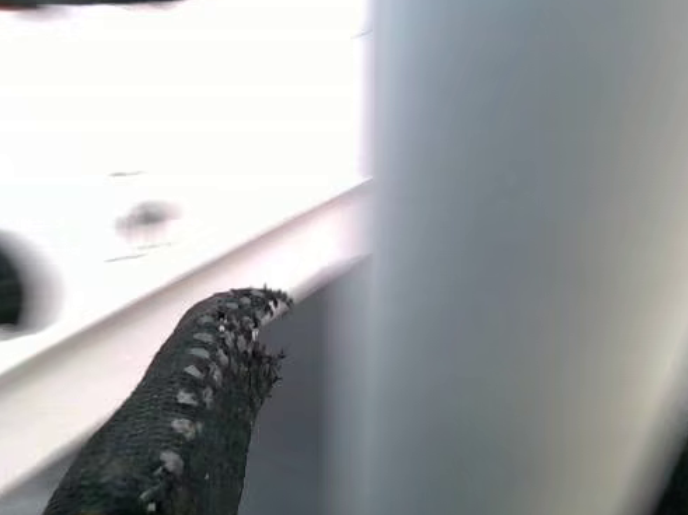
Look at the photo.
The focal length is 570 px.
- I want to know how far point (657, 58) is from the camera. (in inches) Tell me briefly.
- From where the picture was taken, point (657, 58) is about 2.3 in away.
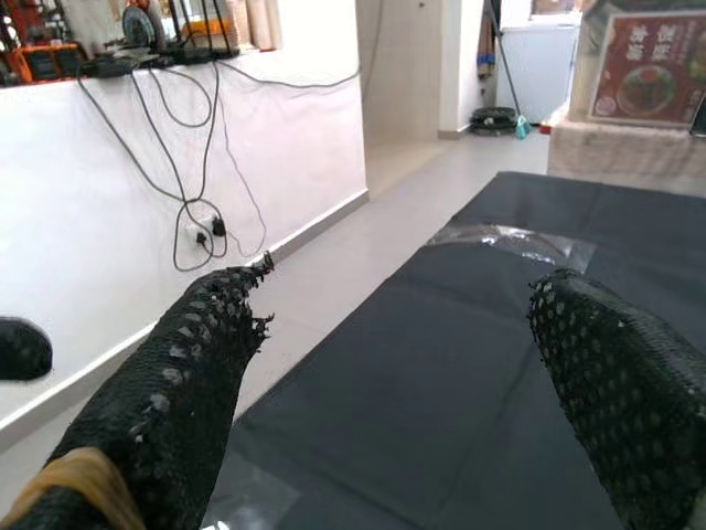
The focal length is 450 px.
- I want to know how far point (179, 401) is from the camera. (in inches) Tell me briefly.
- From where the picture was taken, point (179, 401) is about 2.4 in away.
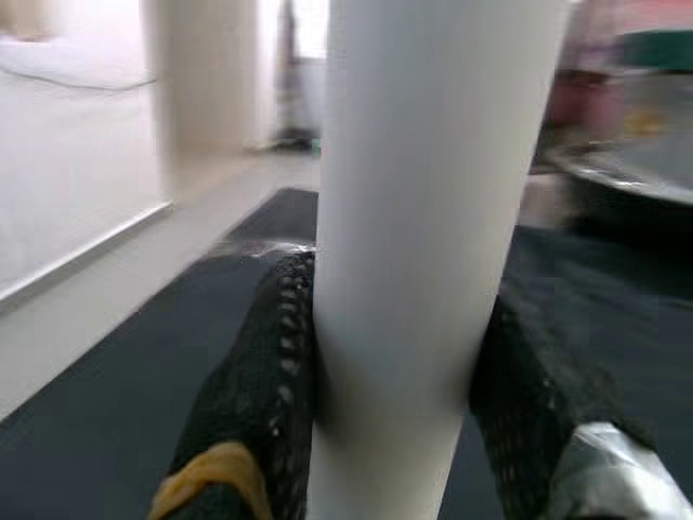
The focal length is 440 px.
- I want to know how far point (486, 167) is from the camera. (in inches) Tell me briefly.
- From where the picture was taken, point (486, 167) is about 2.3 in away.
